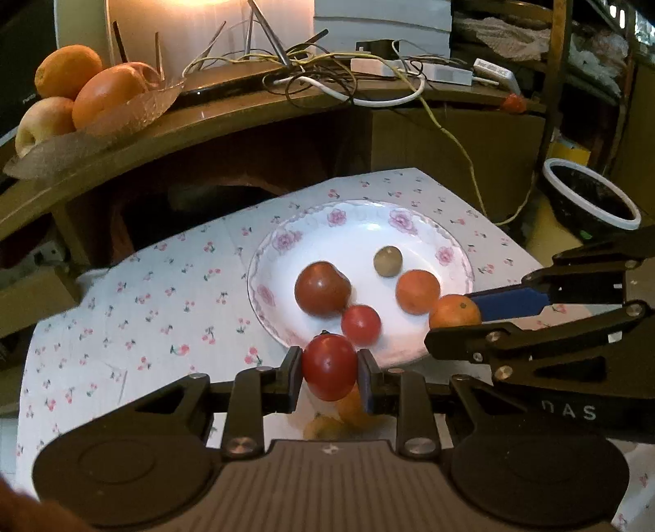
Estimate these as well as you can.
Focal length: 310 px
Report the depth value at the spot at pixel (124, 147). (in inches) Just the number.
8.8
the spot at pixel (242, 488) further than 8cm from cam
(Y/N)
N
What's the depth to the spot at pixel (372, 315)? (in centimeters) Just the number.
20.9
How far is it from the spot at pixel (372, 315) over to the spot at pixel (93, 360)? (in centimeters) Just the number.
25.3
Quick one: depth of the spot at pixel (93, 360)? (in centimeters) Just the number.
21.3
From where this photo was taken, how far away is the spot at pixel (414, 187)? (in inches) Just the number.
14.6
